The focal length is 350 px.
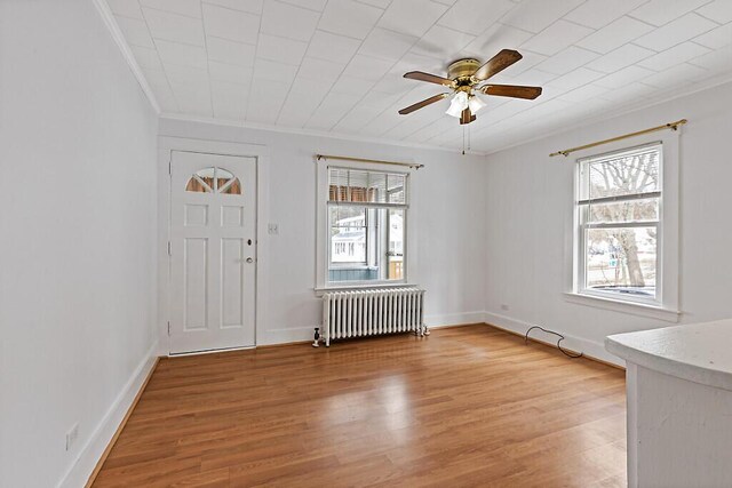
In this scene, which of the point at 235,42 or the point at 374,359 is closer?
the point at 235,42

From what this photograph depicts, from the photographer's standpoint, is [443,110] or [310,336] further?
[310,336]

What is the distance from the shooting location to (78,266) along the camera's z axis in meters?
1.72

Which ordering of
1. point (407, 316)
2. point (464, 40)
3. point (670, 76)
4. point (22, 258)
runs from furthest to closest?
point (407, 316), point (670, 76), point (464, 40), point (22, 258)

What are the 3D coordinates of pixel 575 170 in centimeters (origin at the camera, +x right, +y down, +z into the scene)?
(234, -82, 393)

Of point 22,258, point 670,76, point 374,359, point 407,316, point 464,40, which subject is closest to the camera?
point 22,258

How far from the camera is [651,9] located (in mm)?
1970

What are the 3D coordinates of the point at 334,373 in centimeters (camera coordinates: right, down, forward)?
(-30, 122, 332)

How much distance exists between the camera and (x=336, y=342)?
4297 millimetres

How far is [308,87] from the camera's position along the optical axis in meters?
3.02

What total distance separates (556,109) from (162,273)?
4.33 meters

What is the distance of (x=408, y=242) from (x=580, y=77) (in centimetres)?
264

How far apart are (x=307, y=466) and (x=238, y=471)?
14.5 inches

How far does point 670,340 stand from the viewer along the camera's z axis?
792mm

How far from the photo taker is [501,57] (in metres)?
2.03

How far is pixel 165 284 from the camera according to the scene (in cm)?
369

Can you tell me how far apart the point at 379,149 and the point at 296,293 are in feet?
6.96

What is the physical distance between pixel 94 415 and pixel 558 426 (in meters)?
2.84

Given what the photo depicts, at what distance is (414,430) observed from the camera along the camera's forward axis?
2.33 meters

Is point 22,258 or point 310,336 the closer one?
point 22,258

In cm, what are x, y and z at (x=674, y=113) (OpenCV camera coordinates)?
(271, -115, 309)

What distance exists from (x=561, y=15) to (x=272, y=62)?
1.89 m

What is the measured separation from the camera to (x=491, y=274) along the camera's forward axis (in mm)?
5199
